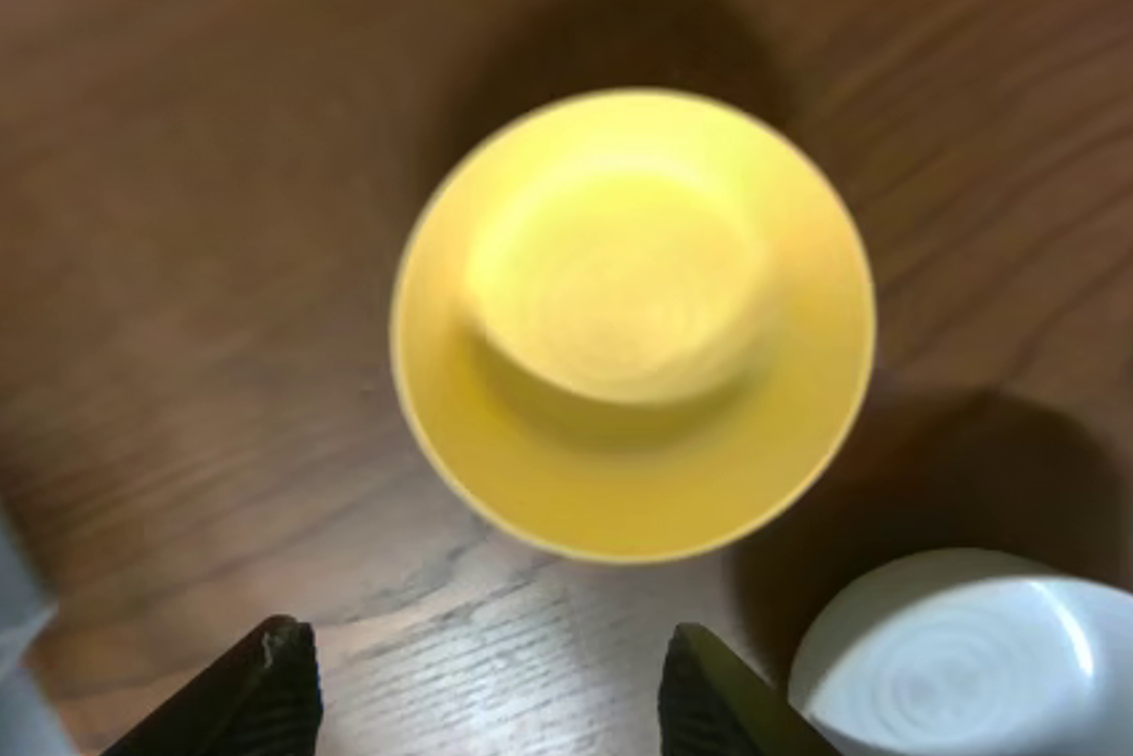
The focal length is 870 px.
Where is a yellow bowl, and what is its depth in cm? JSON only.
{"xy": [631, 303], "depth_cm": 25.7}
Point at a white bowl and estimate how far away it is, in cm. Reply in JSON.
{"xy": [1035, 709], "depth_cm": 27.5}
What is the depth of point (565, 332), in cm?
26.1
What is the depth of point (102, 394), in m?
0.282
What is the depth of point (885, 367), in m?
0.258
